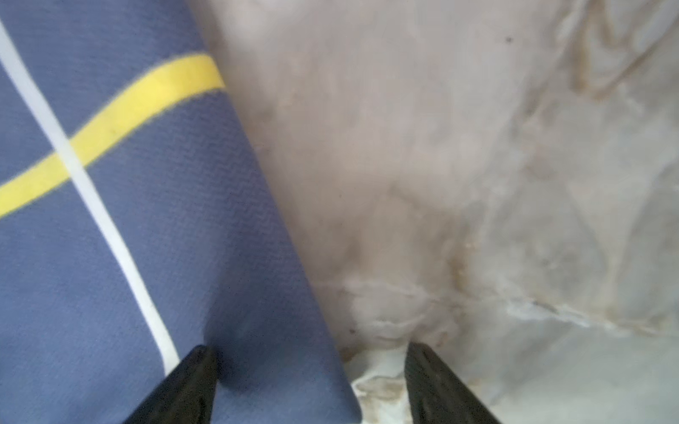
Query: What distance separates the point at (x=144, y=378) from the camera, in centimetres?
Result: approx. 10.2 cm
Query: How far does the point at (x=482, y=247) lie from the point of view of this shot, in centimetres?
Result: approx. 8.9 cm
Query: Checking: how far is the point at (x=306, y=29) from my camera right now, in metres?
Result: approx. 0.076 m
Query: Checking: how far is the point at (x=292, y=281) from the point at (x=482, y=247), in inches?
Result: approx. 2.2 in
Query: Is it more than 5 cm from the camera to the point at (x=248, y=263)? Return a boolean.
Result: true
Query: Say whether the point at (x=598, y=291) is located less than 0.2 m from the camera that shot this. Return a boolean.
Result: true
